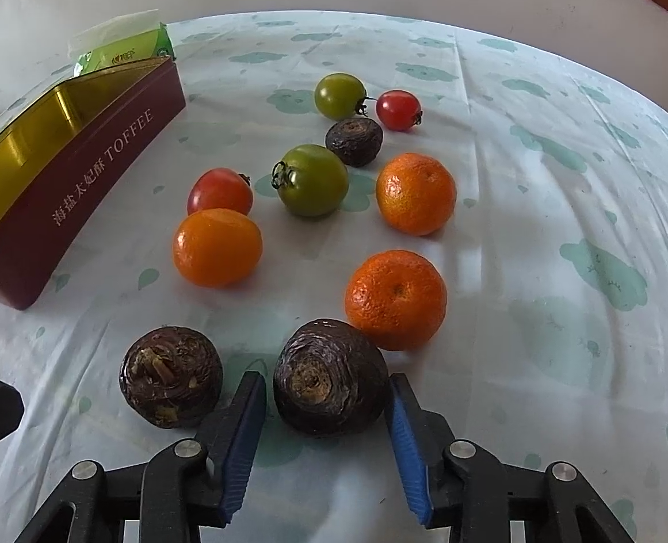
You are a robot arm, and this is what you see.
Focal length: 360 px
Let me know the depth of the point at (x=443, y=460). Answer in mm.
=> 73 millimetres
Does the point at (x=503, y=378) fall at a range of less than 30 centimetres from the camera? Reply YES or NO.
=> YES
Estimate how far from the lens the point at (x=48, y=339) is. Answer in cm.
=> 13.9 centimetres
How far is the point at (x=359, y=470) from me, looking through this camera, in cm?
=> 11.1 centimetres
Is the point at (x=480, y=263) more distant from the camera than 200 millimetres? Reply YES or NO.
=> NO
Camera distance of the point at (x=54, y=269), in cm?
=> 16.7 centimetres
